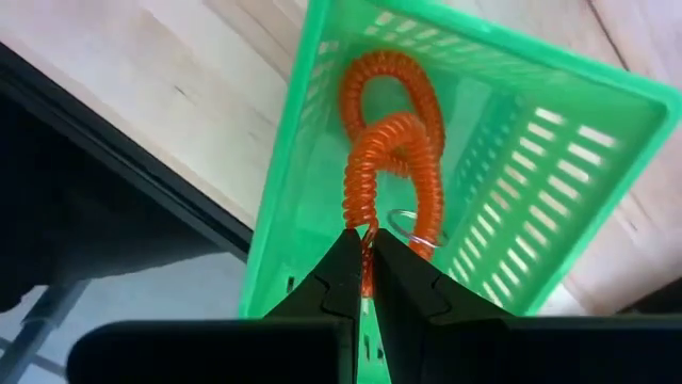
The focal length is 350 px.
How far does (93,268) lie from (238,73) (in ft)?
0.484

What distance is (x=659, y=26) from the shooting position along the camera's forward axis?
0.466 ft

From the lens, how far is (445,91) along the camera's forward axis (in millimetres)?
153

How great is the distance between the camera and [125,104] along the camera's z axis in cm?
15.6

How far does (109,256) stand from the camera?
0.197 m

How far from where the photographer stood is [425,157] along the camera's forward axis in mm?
124

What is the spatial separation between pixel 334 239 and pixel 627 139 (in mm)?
129

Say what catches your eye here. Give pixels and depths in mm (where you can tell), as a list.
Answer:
- green tray [575, 149]: 127 mm
- red coil [389, 149]

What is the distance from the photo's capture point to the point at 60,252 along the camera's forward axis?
19.4 cm

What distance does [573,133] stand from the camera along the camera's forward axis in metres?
0.128

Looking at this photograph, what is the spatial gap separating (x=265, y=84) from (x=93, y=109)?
0.263 ft

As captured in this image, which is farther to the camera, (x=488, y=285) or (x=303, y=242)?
(x=303, y=242)

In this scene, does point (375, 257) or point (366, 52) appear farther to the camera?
point (366, 52)

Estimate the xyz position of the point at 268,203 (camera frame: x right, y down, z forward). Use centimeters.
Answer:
(-2.2, 0.4, 10.8)

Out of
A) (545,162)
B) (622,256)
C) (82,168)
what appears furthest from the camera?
(622,256)

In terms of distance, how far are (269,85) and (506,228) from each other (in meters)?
0.123

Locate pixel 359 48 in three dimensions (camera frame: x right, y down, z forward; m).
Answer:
(0.009, -0.059, 0.145)

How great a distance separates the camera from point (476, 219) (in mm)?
175
